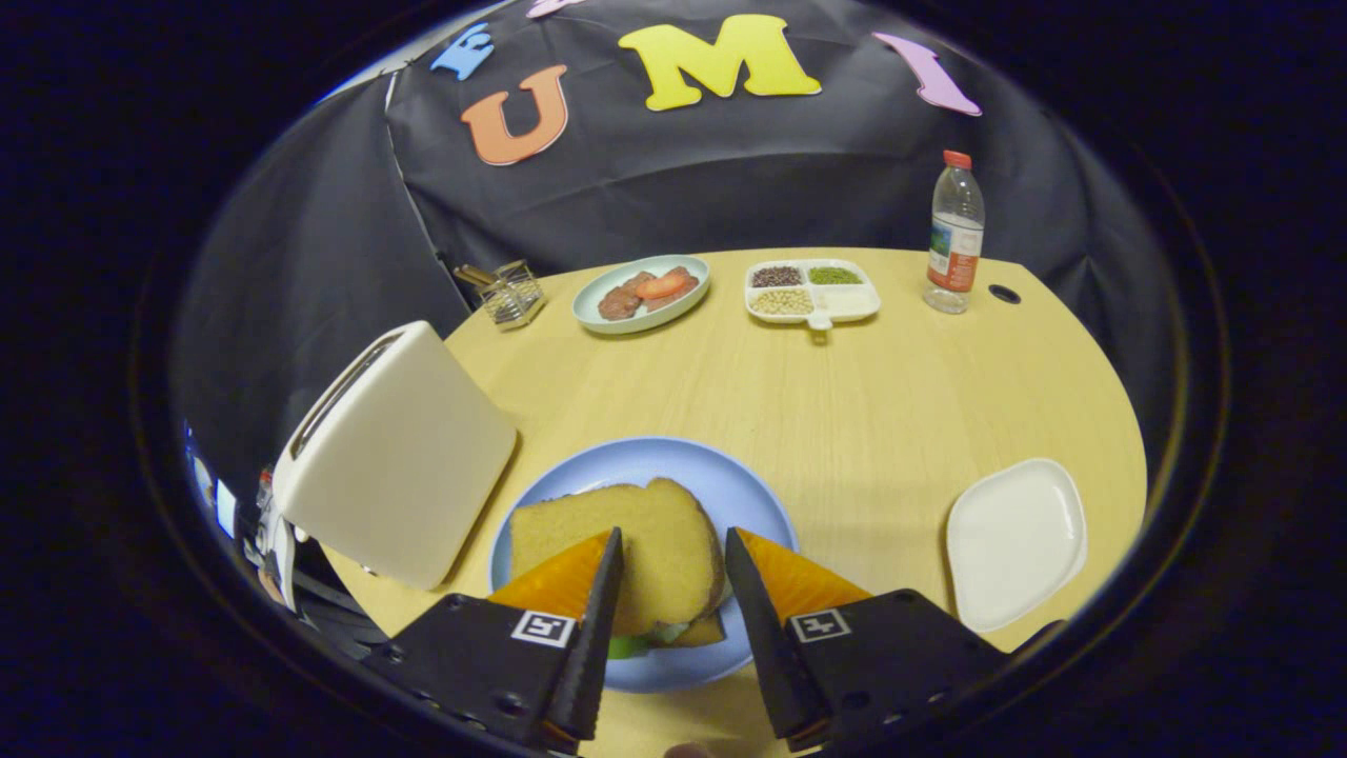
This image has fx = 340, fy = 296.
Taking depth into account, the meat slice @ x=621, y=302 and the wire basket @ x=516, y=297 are 19.1 centimeters apart.
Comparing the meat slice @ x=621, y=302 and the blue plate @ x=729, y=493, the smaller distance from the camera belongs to the blue plate.
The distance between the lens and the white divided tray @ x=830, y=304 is 35.3 centimeters.
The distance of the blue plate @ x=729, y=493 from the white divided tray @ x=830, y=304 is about 27.4 centimeters.
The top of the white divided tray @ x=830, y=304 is 2.1 centimeters above the table.
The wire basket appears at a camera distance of 48.8 centimeters.
